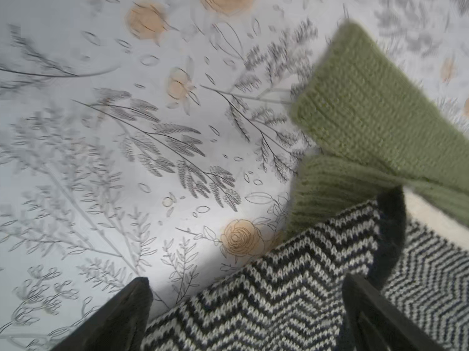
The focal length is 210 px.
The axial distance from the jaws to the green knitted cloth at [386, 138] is 9 centimeters.
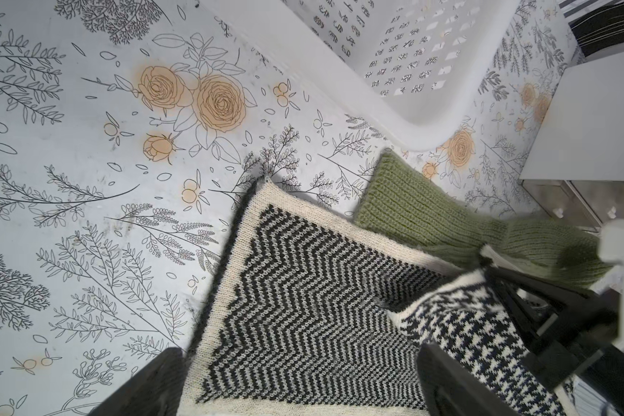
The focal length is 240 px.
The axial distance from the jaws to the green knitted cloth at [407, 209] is 18 centimeters.
